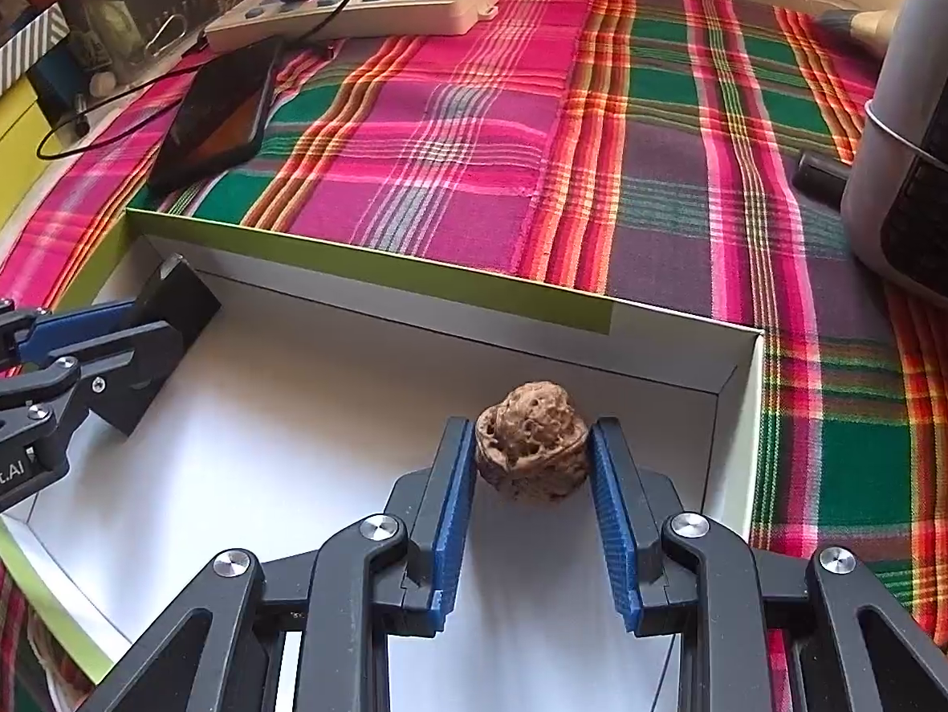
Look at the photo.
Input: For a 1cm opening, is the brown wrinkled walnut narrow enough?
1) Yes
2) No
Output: 2
